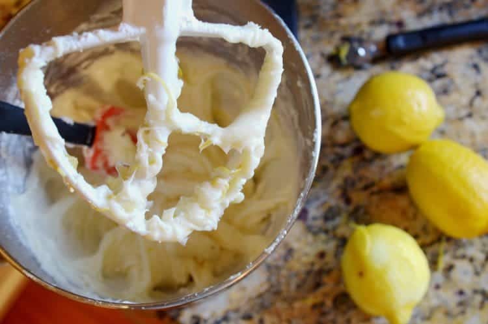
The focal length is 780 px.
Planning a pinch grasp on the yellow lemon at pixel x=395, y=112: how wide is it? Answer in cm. 6.5 cm
